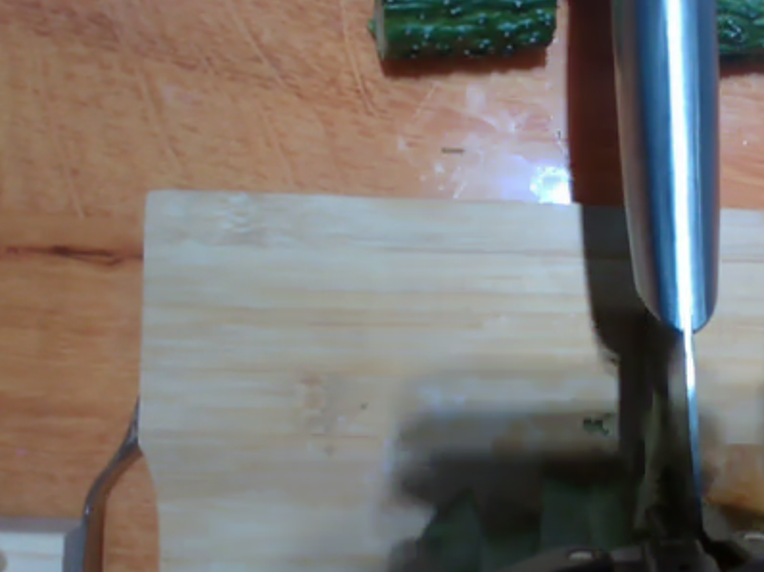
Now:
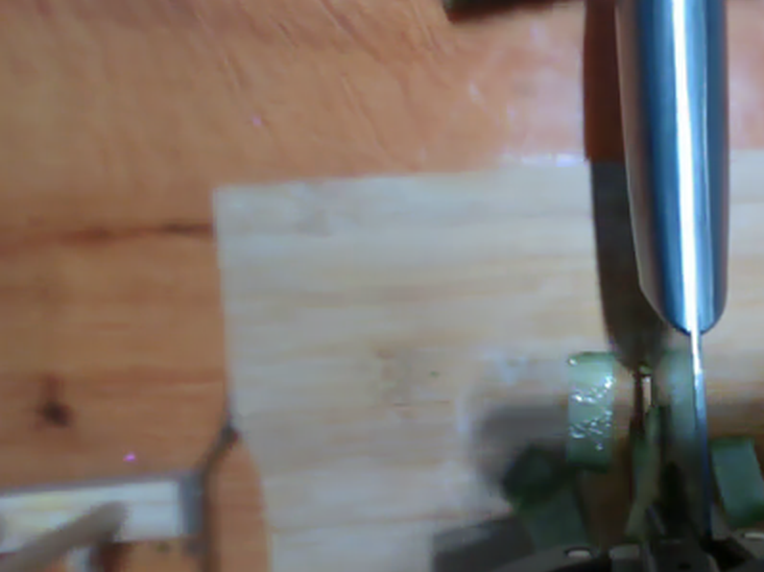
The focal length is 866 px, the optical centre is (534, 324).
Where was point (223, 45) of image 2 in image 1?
[140, 66]
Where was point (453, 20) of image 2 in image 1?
[387, 72]
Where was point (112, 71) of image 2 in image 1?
[16, 80]
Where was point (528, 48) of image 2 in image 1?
[462, 110]
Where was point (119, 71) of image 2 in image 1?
[24, 81]
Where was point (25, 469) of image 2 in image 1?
out of view
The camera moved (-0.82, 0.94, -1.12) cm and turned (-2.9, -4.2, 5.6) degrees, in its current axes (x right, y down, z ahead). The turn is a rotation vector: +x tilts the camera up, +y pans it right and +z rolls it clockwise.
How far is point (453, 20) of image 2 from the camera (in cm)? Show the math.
Match in image 1: (387, 72)
Lens distortion: small
Without the rotation = (387, 72) rotated by (2.9, 4.2, -5.6) degrees = (424, 39)
Disparity in x = 424 - 453 = -29 px
Pixels from centre = 424 - 534 = -110 px
Depth = (focal length * move right - pixels from centre * move ahead) / disparity = (866 * (-0.82) - (-110) * (-1.12)) / (-29) = (-710.12 - 123.2) / (-29) = -833.32 / (-29) = 28.7 cm
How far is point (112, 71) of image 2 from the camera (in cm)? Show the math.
Match in image 1: (16, 80)
Lens distortion: small
Without the rotation = (16, 80) rotated by (2.9, 4.2, -5.6) degrees = (70, 91)
Disparity in x = 70 - 112 = -42 px
Pixels from centre = 70 - 534 = -464 px
Depth = (focal length * move right - pixels from centre * move ahead) / disparity = (866 * (-0.82) - (-464) * (-1.12)) / (-42) = (-710.12 - 519.68) / (-42) = -1229.8 / (-42) = 29.3 cm
